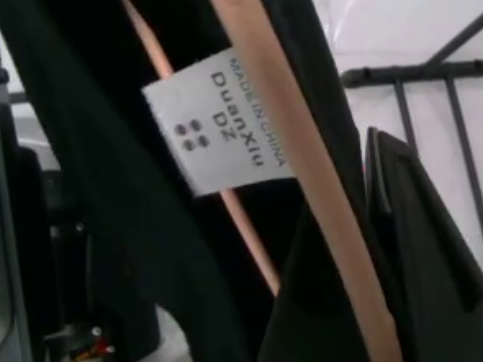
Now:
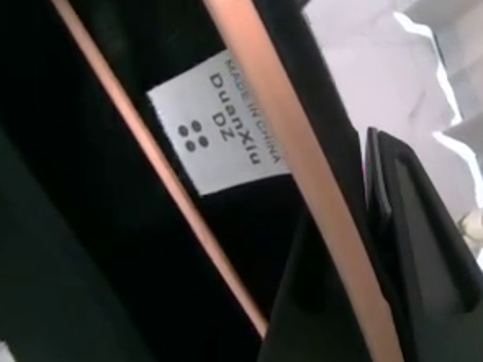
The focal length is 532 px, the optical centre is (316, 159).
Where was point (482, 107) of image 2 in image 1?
out of view
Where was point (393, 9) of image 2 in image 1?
out of view
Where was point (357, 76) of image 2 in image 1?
out of view
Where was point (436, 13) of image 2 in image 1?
out of view
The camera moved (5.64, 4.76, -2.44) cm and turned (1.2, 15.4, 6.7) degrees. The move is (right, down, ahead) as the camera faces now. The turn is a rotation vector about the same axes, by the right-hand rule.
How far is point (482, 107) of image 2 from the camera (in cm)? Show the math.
Same point in image 1: out of view, so can't triangulate
Estimated depth ~ 163.6 cm
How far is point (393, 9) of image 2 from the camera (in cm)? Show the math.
Same point in image 1: out of view, so can't triangulate
Estimated depth ~ 168.4 cm
